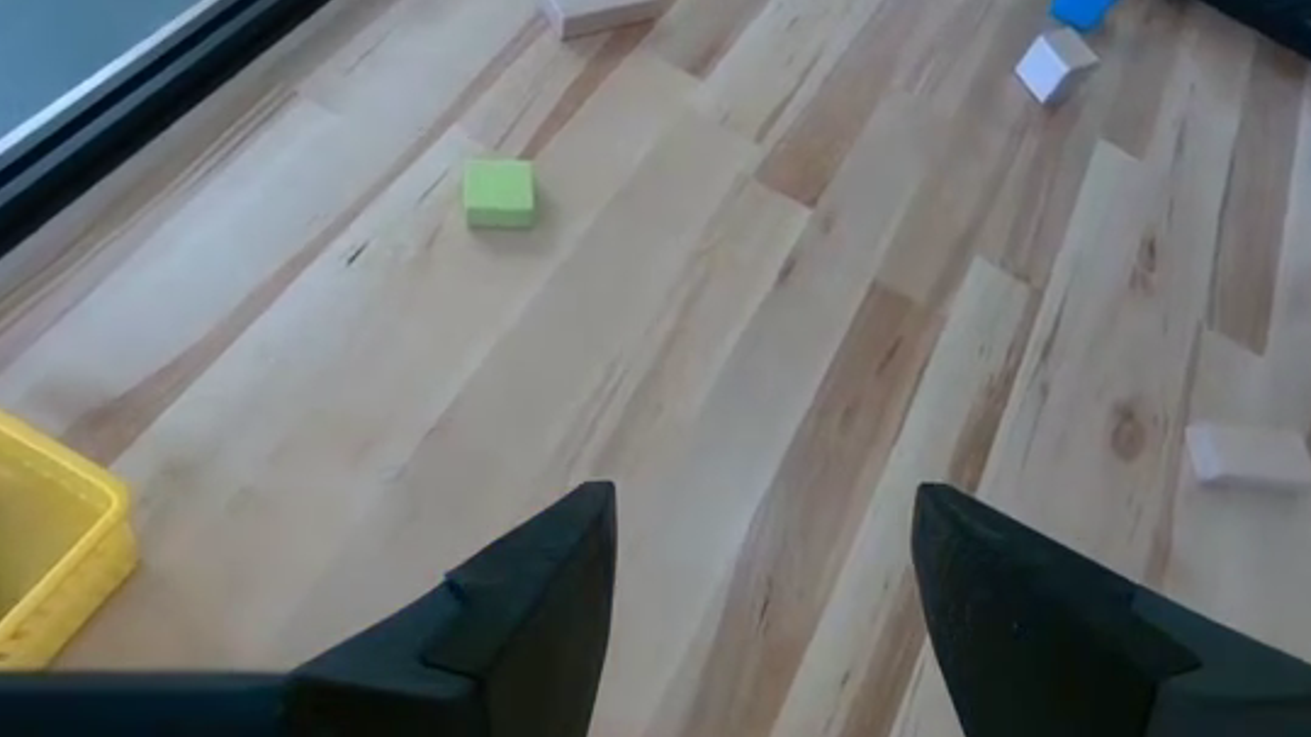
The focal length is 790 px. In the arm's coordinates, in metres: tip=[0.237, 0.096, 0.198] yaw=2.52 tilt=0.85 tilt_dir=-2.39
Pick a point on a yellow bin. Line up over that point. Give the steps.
Yellow bin: pixel (10, 538)
Where the gripper would land: (615, 697)
Offset right in the image ≈ -0.214 m
Offset up in the image ≈ 0.046 m
Image right, in the arm's axes = (cos(yaw), sin(yaw)) = (cos(2.52), sin(2.52)) = (-0.813, 0.582)
Image up, in the arm's axes = (-sin(yaw), cos(yaw)) = (-0.582, -0.813)
Move = offset right × image right + offset up × image up = -0.214 × (-0.813, 0.582) + 0.046 × (-0.582, -0.813) = (0.147, -0.162) m
New position = tip + move = (0.237, 0.096) + (0.147, -0.162) = (0.384, -0.066) m
Length of the move = √(0.147² + (-0.162)²) = 0.219 m
Lined up already (within 0.02 m)? 0.219 ≥ 0.02, so no
